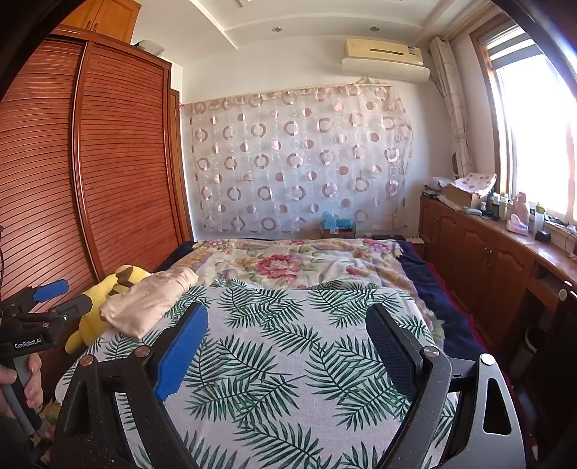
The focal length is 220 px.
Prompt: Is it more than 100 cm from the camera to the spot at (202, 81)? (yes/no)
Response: yes

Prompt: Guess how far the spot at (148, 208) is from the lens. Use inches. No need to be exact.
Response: The range from the camera to the spot at (148, 208) is 41 in.

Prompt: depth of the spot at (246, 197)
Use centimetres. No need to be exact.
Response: From the viewpoint of this photo, the spot at (246, 197) is 213 cm away.

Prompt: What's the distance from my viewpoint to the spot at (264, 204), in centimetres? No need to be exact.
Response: The spot at (264, 204) sits 213 cm from the camera.

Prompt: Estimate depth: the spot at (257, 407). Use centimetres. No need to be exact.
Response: The z-distance from the camera to the spot at (257, 407) is 22 cm.

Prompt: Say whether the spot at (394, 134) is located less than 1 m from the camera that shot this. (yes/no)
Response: no

